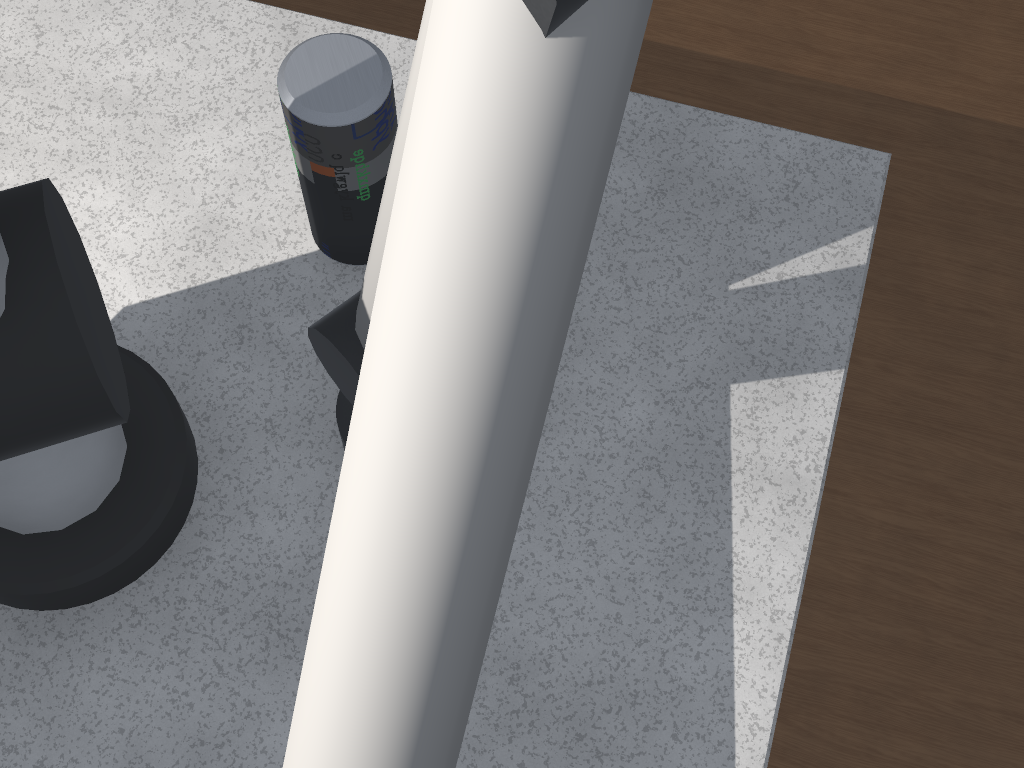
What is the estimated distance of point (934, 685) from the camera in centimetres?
139.3

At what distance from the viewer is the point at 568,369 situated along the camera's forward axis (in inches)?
27.56

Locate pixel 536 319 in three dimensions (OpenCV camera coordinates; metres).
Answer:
(0.005, -0.013, 0.270)

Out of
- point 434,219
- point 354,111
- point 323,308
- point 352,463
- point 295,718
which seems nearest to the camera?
point 434,219

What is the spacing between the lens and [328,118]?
23.83 inches

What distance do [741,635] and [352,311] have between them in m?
0.244

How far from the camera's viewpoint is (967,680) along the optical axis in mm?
1395

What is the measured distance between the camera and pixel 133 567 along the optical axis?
63.3 cm

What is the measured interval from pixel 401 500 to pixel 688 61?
1.538 meters

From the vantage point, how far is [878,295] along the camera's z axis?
1.589 metres

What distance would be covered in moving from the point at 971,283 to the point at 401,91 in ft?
3.368

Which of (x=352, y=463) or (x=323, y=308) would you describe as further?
(x=323, y=308)

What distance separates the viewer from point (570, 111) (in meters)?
0.251

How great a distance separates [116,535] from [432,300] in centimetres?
40.4

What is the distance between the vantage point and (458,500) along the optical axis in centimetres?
28.1

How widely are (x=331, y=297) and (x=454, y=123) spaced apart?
471 mm

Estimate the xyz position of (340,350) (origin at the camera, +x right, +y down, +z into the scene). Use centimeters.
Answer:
(-7.1, -1.4, 55.7)

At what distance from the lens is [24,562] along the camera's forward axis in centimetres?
61.6

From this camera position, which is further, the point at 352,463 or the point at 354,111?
the point at 354,111

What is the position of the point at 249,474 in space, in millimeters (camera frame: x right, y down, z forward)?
(-132, 46, 673)

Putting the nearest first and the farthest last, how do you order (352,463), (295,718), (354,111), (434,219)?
(434,219) < (352,463) < (295,718) < (354,111)

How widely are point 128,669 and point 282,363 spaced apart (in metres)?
0.172

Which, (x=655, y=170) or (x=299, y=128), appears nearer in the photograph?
(x=299, y=128)
